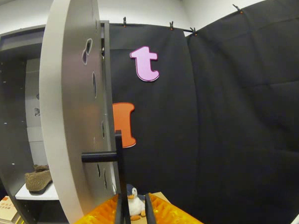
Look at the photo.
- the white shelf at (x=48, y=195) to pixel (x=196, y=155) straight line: 1060 mm
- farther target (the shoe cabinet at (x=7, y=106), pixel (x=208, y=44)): Pixel (x=208, y=44)
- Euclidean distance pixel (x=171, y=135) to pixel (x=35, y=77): 936 mm
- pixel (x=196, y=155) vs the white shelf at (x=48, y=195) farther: Pixel (x=196, y=155)
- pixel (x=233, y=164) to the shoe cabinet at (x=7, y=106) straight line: 1202 mm
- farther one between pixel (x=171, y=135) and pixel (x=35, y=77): Pixel (x=171, y=135)
